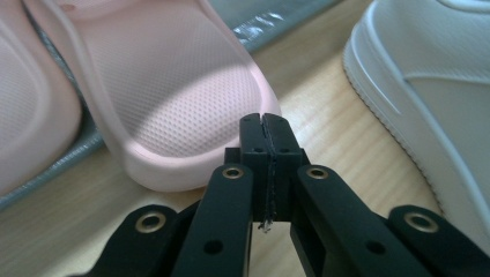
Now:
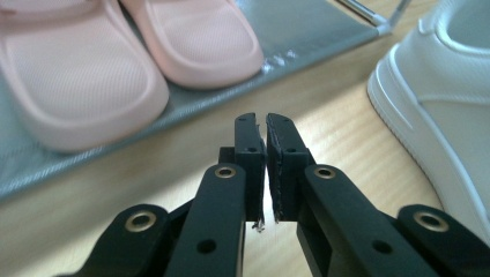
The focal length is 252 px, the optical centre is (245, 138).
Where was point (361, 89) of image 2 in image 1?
[335, 63]
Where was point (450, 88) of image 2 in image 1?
[444, 61]
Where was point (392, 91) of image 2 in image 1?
[372, 66]
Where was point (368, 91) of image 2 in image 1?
[344, 66]
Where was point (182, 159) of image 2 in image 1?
[111, 193]
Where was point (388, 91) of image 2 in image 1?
[367, 66]
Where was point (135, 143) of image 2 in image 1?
[51, 180]
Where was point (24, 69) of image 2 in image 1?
out of view
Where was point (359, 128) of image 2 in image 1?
[336, 117]
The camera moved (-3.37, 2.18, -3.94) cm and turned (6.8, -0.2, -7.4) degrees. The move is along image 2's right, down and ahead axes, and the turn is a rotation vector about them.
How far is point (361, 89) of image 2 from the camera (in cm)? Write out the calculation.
In image 1: (335, 63)
Lens distortion: small
Corrected for the turn = (335, 63) rotated by (-6.8, 0.2, 7.4) degrees = (341, 106)
Disparity in x = 341 − 361 = -20 px
Pixels from centre = 341 − 245 = 96 px
Depth = (focal length × move right − pixels from centre × move ahead) / disparity = (252 × (-3.37) − 96 × (-3.94)) / (-20) = (-849.24 − (-378.24)) / (-20) = -471 / (-20) = 23.6 cm
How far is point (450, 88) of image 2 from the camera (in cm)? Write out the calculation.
In image 1: (444, 61)
Lens distortion: small
Corrected for the turn = (444, 61) rotated by (-6.8, 0.2, 7.4) degrees = (447, 118)
Disparity in y = 118 − 88 = 30 px
Pixels from centre = 118 − 138 = -20 px
Depth = (focal length × move down − pixels from centre × move ahead) / disparity = (252 × 2.18 − (-20) × (-3.94)) / 30 = (549.36 − 78.8) / 30 = 470.56 / 30 = 15.7 cm
